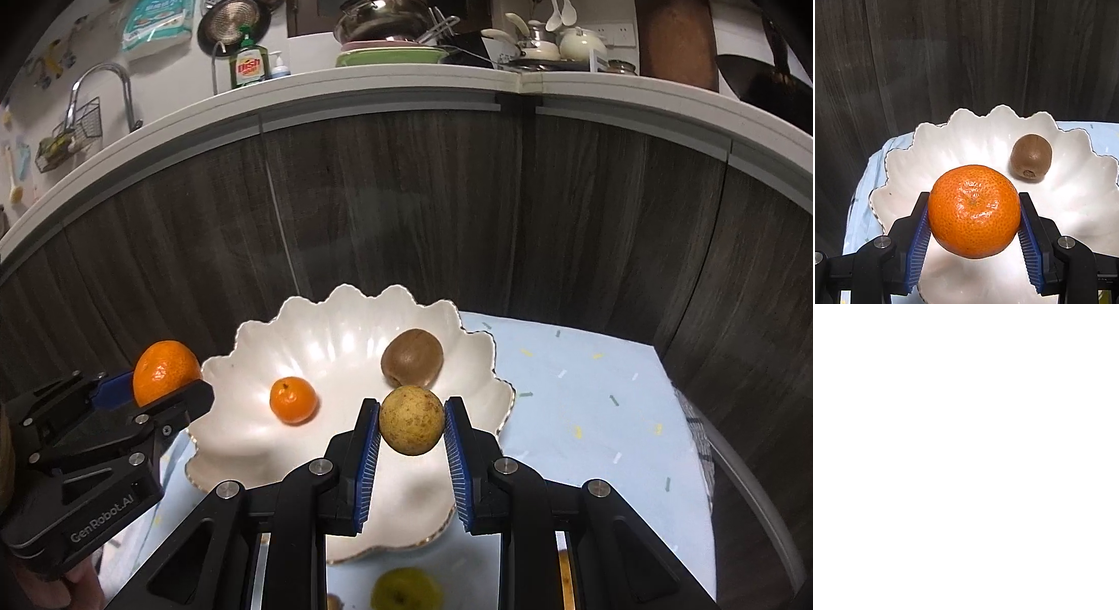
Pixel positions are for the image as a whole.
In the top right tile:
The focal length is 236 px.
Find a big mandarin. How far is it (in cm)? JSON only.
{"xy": [974, 211], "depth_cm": 9.2}
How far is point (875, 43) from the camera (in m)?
0.353
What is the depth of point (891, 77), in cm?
40.6
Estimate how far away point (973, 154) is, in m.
0.332
